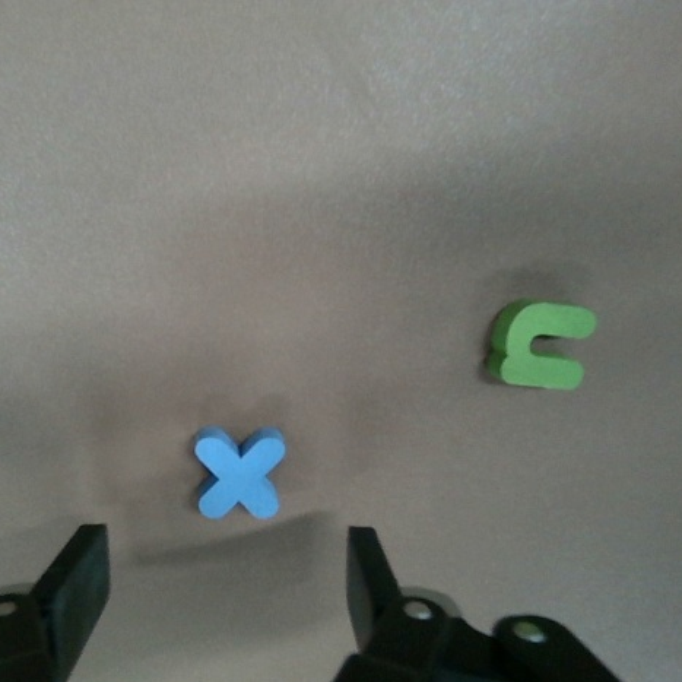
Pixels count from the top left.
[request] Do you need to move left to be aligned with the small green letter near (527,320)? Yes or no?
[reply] No.
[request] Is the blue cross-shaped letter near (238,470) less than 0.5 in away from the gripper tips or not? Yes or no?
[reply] No.
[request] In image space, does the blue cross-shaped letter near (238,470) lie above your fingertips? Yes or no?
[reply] Yes.
